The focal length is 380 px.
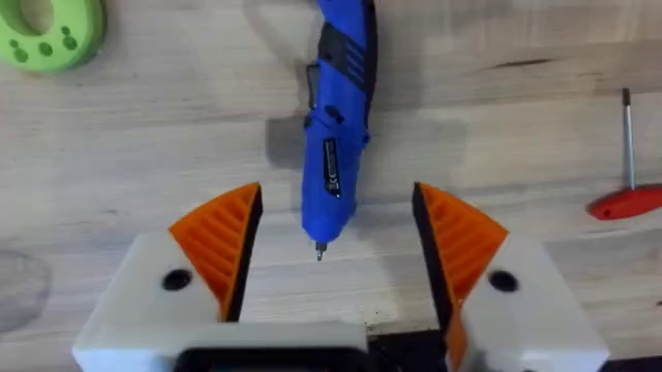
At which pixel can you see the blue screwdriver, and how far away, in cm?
(336, 115), 28.9 cm

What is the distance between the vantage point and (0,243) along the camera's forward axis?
0.348 m

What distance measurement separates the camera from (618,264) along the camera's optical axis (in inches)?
15.71

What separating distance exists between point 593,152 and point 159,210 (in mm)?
406

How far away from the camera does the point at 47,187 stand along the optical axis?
33.3cm

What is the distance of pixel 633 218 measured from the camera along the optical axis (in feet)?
1.250

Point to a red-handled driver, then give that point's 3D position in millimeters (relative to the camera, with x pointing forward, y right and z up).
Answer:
(626, 202), at (356, 274, -20)

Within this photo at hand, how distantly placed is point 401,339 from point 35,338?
1.233ft

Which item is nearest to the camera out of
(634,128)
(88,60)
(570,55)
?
(88,60)

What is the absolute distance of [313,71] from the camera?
29.0cm

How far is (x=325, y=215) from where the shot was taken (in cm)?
31.2

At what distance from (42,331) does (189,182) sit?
0.228m

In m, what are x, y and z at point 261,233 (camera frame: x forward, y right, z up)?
(0.361, -0.071, -0.050)

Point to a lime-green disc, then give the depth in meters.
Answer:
[50, 34], 0.275 meters

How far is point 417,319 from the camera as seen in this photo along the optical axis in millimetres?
407

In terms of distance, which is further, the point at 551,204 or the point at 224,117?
the point at 551,204

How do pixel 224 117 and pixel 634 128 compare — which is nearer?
pixel 224 117

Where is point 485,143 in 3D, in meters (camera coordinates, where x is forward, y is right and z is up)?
(0.345, 0.137, 0.034)

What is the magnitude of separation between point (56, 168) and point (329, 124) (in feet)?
0.797

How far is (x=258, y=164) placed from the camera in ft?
1.109
